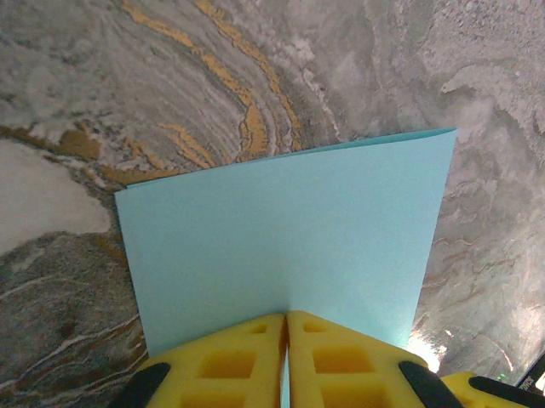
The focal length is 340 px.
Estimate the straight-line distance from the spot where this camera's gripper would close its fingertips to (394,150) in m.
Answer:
0.060

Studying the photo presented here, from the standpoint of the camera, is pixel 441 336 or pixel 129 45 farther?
pixel 441 336

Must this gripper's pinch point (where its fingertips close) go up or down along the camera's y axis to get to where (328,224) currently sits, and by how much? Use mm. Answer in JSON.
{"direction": "up", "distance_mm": 30}

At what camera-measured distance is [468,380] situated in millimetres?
134

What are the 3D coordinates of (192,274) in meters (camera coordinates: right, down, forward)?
(-0.017, 0.015, 0.070)

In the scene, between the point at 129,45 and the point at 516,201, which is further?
the point at 516,201

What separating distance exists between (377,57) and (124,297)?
78 mm

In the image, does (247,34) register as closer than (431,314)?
Yes

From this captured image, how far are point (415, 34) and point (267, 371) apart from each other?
0.089 meters

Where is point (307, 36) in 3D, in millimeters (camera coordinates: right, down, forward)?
(6, -35, 69)

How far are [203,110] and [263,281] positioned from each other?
0.141ft

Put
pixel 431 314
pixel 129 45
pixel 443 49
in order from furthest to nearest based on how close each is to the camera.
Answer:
pixel 431 314 → pixel 443 49 → pixel 129 45

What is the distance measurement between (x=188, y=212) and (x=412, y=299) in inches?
4.06

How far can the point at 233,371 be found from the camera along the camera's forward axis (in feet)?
0.238

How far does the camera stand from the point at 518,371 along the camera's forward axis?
32.6 centimetres

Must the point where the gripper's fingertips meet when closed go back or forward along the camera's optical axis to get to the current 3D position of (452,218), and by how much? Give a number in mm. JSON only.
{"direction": "forward", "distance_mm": 41}

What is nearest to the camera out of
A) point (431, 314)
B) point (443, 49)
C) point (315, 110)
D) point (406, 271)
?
point (315, 110)

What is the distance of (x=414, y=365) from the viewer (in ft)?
0.204

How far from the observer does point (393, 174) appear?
0.320 feet

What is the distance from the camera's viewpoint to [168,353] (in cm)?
6.8

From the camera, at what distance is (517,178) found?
162 mm

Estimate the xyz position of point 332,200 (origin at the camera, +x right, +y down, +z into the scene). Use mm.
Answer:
(14, -1, 86)

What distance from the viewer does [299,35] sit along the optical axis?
6.7 centimetres

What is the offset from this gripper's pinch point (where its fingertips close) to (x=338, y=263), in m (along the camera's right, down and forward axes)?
(0.016, -0.018, 0.003)

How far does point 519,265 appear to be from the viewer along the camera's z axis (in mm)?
213

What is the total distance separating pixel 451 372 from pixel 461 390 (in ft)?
0.263

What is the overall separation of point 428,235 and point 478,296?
0.092m
